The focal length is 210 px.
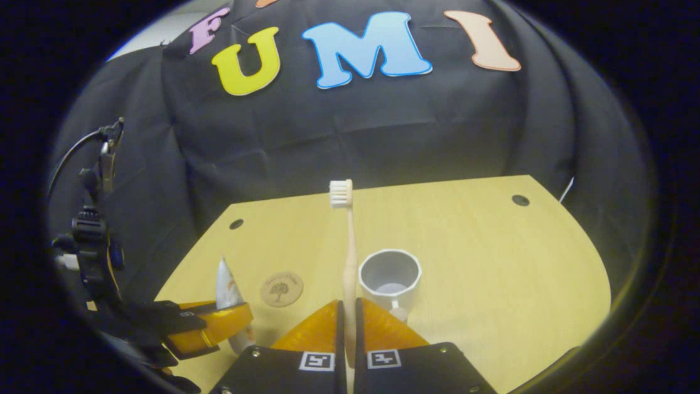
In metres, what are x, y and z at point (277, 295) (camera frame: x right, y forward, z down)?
(-0.132, 0.310, 0.199)

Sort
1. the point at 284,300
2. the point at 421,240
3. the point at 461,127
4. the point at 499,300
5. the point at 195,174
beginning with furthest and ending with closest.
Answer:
the point at 195,174
the point at 461,127
the point at 421,240
the point at 284,300
the point at 499,300

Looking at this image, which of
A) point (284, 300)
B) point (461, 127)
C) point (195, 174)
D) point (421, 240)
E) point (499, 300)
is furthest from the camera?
point (195, 174)

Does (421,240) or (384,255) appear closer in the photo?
(384,255)

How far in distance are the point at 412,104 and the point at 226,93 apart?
70.2cm

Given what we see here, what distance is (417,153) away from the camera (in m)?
0.586

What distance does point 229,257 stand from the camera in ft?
1.380

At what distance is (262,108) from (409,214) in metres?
0.644

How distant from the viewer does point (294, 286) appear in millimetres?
325

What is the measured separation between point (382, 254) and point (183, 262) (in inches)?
22.73

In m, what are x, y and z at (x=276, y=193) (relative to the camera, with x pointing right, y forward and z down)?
(-0.295, 0.779, -0.020)

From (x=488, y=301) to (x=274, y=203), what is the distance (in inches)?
25.73

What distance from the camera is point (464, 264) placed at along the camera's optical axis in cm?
30.0

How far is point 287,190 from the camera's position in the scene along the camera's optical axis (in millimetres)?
763

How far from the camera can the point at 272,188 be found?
0.773 m

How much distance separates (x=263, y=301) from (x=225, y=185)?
2.332 ft

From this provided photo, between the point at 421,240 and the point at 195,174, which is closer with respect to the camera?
the point at 421,240

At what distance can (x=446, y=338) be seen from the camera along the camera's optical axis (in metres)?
0.189

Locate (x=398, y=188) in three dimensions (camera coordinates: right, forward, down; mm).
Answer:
(145, 596, -29)

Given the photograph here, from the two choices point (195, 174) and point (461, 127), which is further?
point (195, 174)

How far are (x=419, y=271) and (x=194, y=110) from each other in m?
1.072

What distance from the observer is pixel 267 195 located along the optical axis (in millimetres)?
792

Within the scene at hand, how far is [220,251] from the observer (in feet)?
1.465
